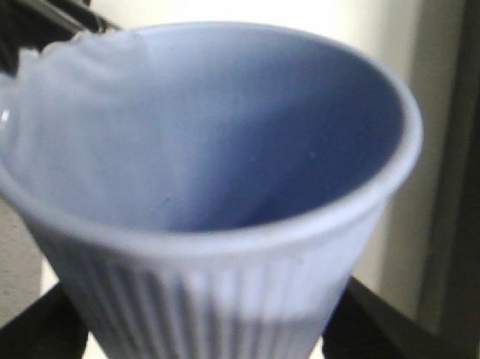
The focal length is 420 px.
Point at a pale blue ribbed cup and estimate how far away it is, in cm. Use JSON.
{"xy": [200, 193], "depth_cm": 13.2}
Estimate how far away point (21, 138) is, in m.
0.08
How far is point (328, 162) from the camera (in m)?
0.10
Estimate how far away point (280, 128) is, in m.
0.11
